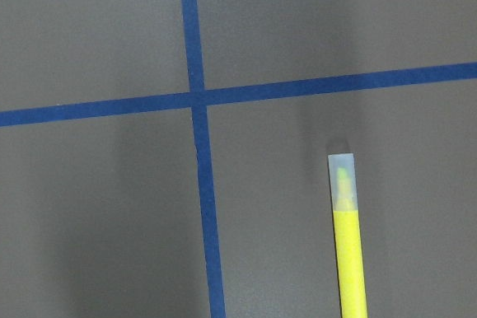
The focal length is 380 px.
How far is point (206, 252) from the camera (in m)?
0.256
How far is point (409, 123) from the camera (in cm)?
24.3
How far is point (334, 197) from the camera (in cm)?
24.3
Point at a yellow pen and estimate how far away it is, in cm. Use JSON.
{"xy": [353, 300], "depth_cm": 24.4}
